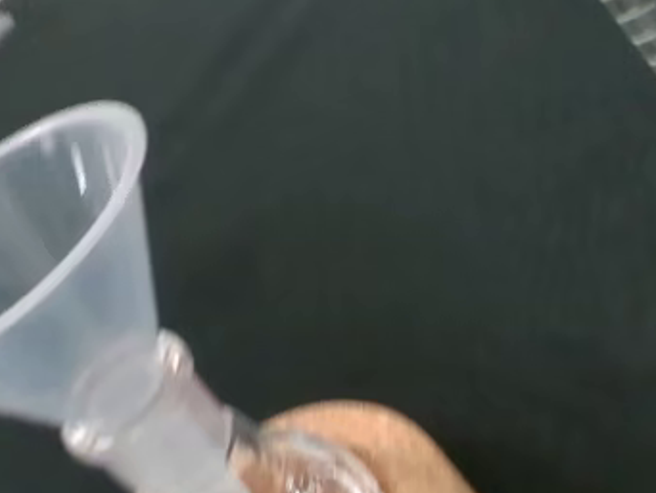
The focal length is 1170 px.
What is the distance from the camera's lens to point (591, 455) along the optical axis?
0.265 meters

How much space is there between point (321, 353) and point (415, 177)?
2.66 inches

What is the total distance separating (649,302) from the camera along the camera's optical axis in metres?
0.286

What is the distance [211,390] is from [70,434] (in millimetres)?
144

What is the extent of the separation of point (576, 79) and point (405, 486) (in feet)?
0.527

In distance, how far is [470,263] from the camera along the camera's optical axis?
326 mm

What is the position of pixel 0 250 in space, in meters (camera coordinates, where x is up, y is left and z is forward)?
(-0.001, 0.060, 0.213)

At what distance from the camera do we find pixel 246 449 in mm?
225

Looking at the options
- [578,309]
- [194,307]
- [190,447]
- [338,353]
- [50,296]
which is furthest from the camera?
[194,307]

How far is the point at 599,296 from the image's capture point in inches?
11.63

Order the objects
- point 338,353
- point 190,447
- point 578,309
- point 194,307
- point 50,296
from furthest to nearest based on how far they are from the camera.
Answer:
point 194,307, point 338,353, point 578,309, point 190,447, point 50,296

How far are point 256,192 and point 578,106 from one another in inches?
4.43

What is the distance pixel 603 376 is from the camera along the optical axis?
0.278 metres

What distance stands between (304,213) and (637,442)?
150 mm

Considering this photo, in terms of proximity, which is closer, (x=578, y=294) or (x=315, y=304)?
(x=578, y=294)

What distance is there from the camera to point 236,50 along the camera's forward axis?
473 millimetres

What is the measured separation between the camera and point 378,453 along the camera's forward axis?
0.831 feet

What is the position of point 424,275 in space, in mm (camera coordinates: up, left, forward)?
(-8, -27, 332)

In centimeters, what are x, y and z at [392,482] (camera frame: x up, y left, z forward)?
(-5.0, -1.4, 24.7)

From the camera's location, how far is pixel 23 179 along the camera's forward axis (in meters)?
0.211

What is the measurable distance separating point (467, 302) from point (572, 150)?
56 mm

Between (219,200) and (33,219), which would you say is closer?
(33,219)

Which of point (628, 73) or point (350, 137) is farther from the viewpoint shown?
point (350, 137)
